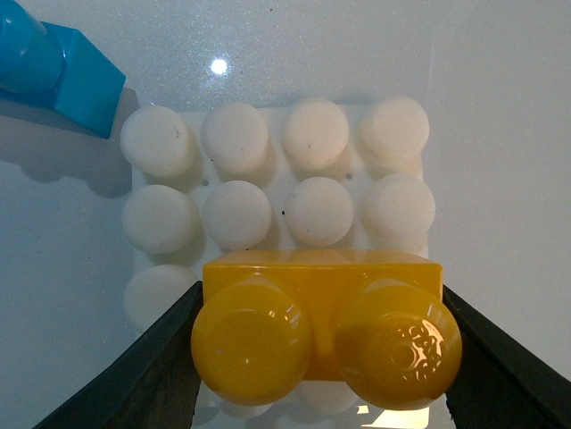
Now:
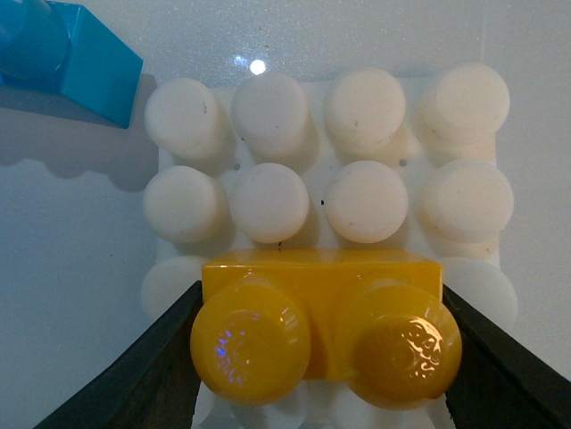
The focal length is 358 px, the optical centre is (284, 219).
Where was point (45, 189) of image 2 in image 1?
[21, 191]
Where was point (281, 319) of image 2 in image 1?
moved
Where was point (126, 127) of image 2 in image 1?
[107, 137]
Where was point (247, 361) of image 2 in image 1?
moved
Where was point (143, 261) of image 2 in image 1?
[117, 262]
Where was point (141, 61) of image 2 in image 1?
[124, 77]
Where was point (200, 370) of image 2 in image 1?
on the gripper
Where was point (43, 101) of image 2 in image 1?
[31, 111]
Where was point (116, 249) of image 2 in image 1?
[91, 251]
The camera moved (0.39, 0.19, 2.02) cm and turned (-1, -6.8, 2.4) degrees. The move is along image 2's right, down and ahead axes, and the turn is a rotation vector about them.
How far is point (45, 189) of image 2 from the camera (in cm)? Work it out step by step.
In image 1: (21, 191)
Lens distortion: small
With the camera's turn undone = (21, 191) rotated by (1, 6.8, -2.4) degrees = (80, 196)
Shift in x = 80 - 45 = 35 px
Pixels from centre = 80 - 284 = -204 px
Depth = (focal length * move right - pixels from centre * move ahead) / shift = (358 * 0.39 - (-204) * 2.02) / 35 = (139.62 - (-412.08)) / 35 = 551.7 / 35 = 15.8 cm
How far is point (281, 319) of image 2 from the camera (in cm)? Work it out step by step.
In image 1: it moved, so can't triangulate
Depth by eye ≈ 7.0 cm
